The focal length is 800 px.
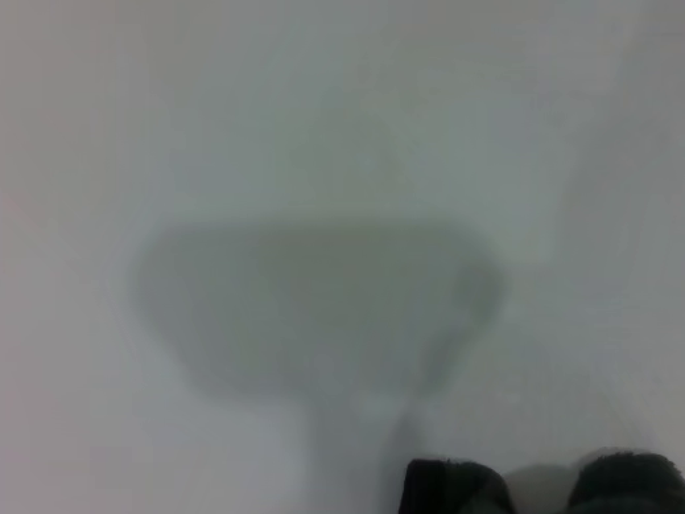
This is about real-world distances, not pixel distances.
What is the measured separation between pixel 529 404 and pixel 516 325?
0.02 metres

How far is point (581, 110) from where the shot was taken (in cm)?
24.4

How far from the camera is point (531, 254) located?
236 mm

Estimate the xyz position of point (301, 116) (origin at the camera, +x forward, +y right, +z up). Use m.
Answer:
(0.250, -0.013, 0.044)

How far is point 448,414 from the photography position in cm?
22.7

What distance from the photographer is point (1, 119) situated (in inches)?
10.10

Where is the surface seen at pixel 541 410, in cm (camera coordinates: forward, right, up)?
(22.6, 5.6, -4.3)

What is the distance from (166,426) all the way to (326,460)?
4.7 centimetres

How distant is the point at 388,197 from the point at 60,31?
12.1cm

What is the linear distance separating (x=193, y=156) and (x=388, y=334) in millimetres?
82

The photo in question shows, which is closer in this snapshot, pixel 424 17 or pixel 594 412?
pixel 594 412

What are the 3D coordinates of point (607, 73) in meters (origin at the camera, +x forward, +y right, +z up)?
(0.246, 0.080, 0.056)

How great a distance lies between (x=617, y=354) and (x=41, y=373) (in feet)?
0.55

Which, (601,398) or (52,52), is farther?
(52,52)

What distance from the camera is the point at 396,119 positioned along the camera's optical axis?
0.25 metres

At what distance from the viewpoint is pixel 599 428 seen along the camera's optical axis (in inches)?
8.80

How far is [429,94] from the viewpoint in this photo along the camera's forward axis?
249 millimetres

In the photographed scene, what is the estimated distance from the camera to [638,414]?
0.22 m

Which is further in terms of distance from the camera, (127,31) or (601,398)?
(127,31)

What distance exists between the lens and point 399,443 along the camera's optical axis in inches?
8.91

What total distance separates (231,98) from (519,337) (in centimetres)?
11.4
